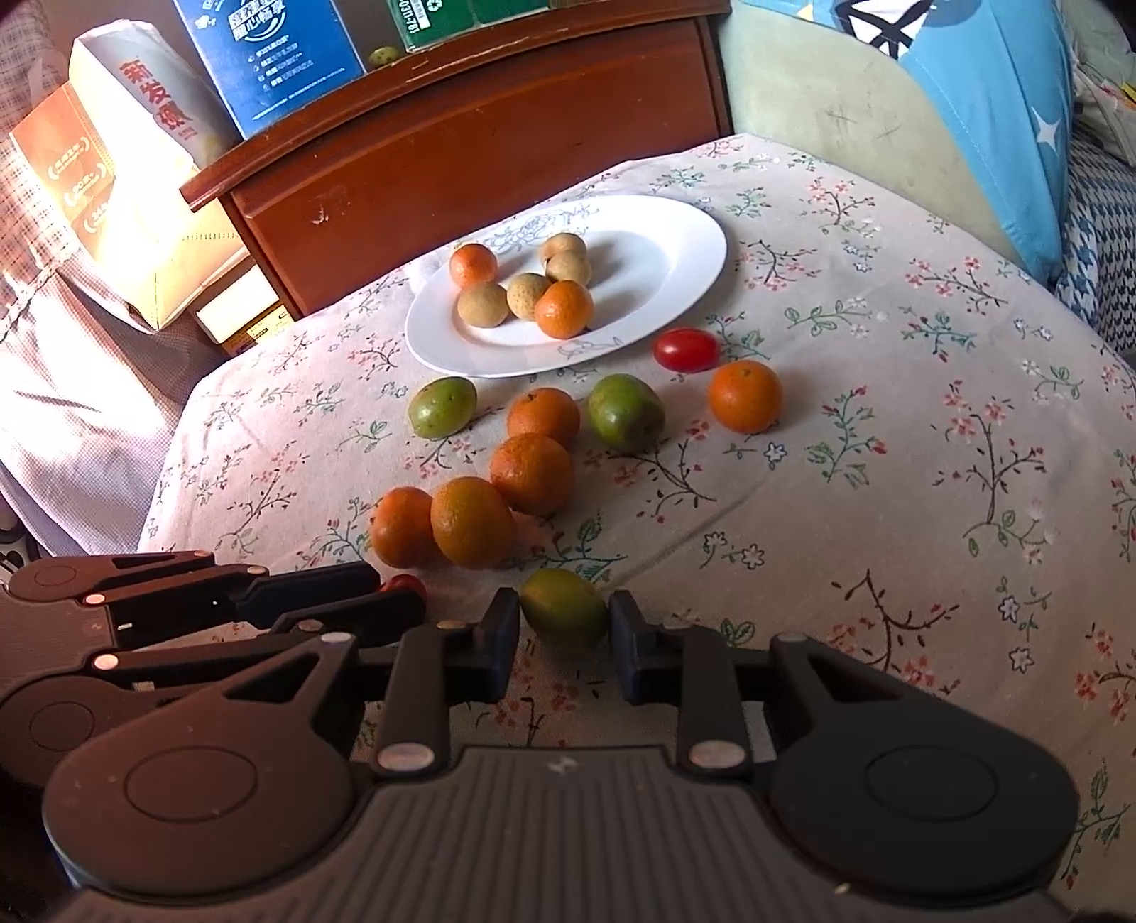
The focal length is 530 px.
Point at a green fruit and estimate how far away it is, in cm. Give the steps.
Pixel: (625, 412)
Edge pixels: (591, 392), (659, 435)
Span in pixels = sqrt((659 - 591)**2 + (435 - 392)**2) = 80 px
Real span ~ 3.2 cm
Depth = focal length * real span / span in pixels = 530 * 3.2 / 80 = 21.2 cm
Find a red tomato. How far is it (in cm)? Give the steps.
Pixel: (688, 351)
Edge pixels: (686, 328), (686, 373)
Span in pixels = 373 - 328 = 45 px
Real span ~ 2.1 cm
Depth = focal length * real span / span in pixels = 530 * 2.1 / 45 = 24.7 cm
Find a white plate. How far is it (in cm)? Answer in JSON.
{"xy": [657, 251], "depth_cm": 30.4}
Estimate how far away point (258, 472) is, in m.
0.291
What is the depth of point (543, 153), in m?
0.395
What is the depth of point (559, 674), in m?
0.165
